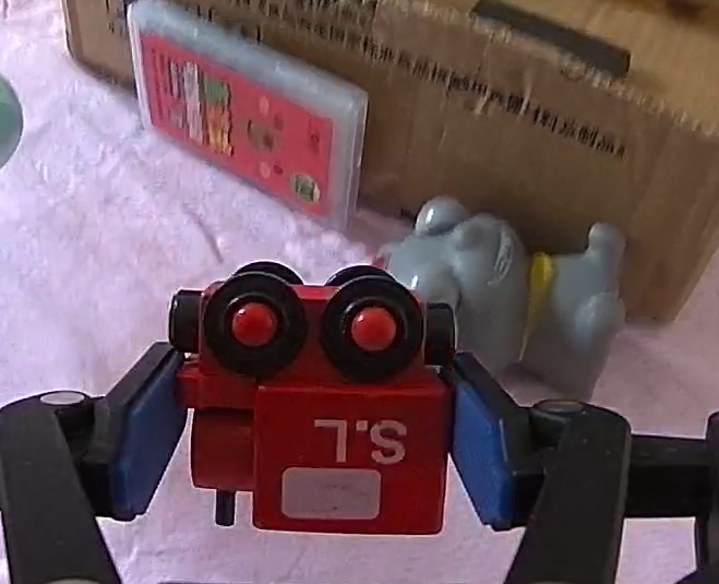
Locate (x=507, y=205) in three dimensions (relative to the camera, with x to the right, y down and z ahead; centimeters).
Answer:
(4.5, -2.5, 24.3)

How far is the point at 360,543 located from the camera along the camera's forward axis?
205mm

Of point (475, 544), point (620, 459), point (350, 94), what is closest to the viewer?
point (620, 459)

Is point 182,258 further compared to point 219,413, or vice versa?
point 182,258

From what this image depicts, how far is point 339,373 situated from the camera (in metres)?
0.12

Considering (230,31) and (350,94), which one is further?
(230,31)

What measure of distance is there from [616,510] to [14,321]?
8.04 inches

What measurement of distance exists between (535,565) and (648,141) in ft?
0.54

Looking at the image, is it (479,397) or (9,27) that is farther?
(9,27)

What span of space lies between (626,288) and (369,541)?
0.356 ft

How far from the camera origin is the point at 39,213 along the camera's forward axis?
0.853 ft

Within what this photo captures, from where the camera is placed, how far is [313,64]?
0.25 m

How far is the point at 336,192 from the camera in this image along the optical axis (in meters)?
0.25

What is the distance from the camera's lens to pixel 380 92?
9.42 inches

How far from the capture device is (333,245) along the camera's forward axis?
10.52 inches

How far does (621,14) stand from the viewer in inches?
13.91

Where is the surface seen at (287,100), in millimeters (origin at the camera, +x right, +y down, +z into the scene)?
(-21, -57, 237)

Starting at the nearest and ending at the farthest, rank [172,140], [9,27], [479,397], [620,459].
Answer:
1. [620,459]
2. [479,397]
3. [172,140]
4. [9,27]

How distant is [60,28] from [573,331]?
0.25m

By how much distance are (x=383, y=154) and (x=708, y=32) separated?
0.670 feet

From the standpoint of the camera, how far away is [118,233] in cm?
26.0

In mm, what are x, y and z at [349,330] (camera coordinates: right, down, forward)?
(-1, 6, 124)

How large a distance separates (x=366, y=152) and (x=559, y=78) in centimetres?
7.4
